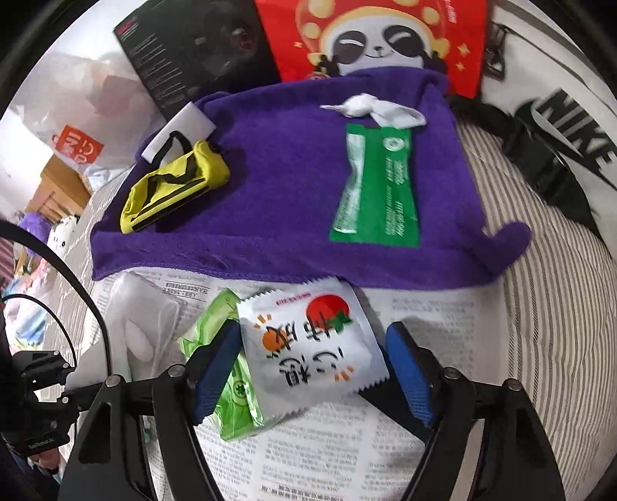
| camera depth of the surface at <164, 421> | 4.7cm. |
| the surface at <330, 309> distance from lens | 12.1cm. |
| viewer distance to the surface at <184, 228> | 18.2cm. |
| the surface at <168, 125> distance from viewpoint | 19.4cm. |
